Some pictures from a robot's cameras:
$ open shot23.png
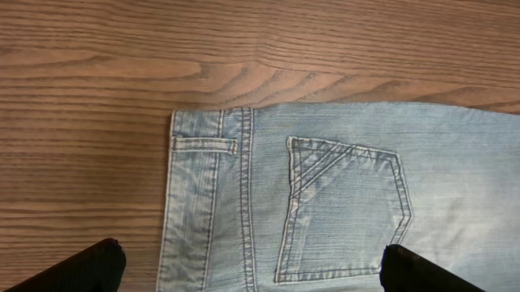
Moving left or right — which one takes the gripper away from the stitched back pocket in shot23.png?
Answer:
left
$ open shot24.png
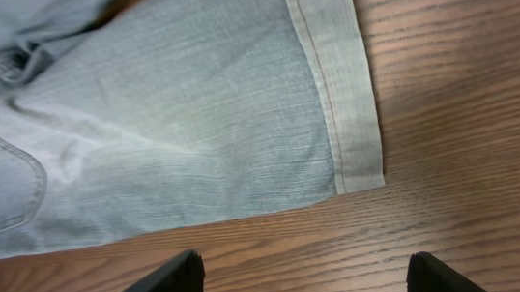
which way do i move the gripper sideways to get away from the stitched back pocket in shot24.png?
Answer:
right
